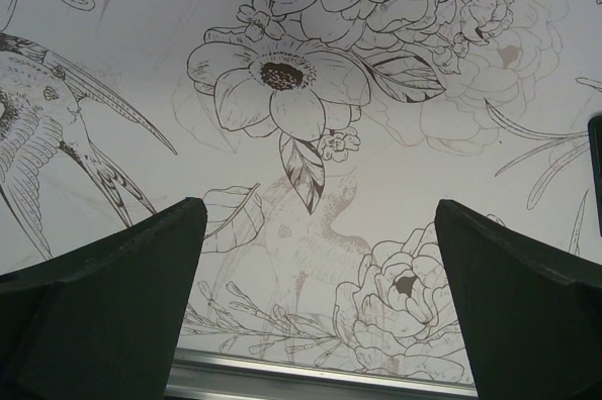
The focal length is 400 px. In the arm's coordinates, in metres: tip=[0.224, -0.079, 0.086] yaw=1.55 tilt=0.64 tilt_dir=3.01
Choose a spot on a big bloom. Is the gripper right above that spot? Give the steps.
Big bloom: pixel (297, 87)
Going straight down, the gripper lands at: (302, 155)
Offset right in the picture ≈ -0.002 m
Offset up in the picture ≈ 0.039 m
Picture right, in the arm's axes = (cos(yaw), sin(yaw)) = (cos(1.55), sin(1.55)) = (0.021, 1.000)
Picture up, in the arm's axes = (-sin(yaw), cos(yaw)) = (-1.000, 0.021)
Move = offset right × picture right + offset up × picture up = -0.002 × (0.021, 1.000) + 0.039 × (-1.000, 0.021) = (-0.039, -0.001) m
Goal = tip + move = (0.224, -0.079) + (-0.039, -0.001) = (0.185, -0.080) m
Distance to move = √((-0.039)² + (-0.001)²) = 0.039 m
Lined up (within 0.02 m)? 0.039 ≥ 0.02, so no
